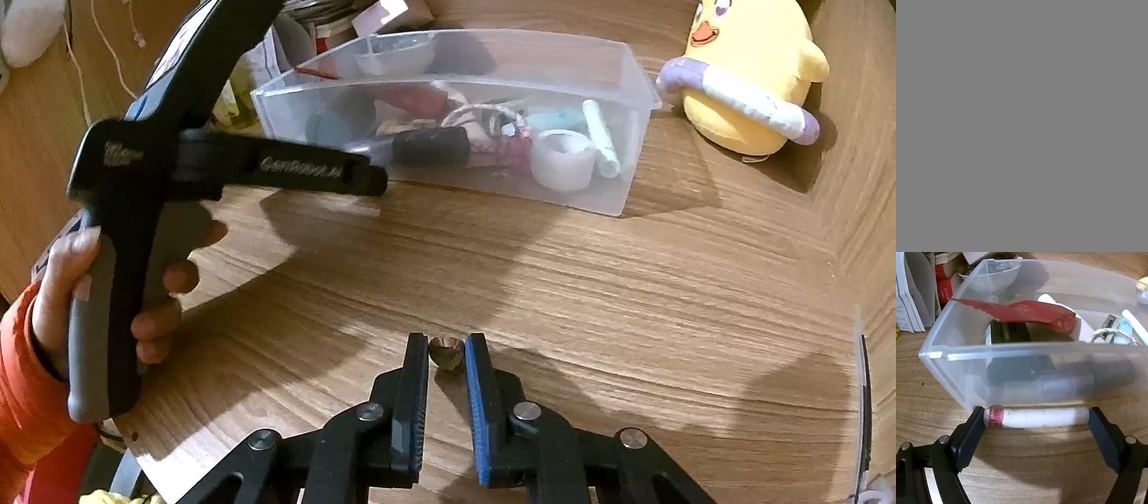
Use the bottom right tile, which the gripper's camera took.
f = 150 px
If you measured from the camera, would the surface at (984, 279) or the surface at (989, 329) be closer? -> surface at (989, 329)
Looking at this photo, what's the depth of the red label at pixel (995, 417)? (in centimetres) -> 10.9
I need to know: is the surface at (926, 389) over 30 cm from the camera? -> No.
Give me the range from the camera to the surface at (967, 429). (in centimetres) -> 8.5
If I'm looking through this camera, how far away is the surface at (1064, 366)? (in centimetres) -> 7.5
